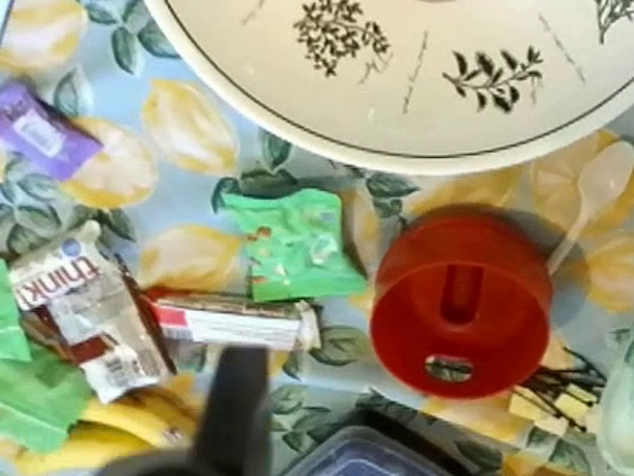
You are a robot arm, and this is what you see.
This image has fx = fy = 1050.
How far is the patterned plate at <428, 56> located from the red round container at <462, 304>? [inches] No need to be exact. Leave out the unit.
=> 8
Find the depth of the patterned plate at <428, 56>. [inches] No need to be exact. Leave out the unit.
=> 25
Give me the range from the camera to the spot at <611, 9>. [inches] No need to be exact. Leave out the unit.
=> 23
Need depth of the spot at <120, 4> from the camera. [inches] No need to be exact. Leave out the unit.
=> 27
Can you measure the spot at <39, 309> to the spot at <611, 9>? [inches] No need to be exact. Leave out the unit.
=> 19
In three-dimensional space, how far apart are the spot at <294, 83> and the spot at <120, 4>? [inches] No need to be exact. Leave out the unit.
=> 5
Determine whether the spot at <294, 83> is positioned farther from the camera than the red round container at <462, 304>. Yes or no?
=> No.
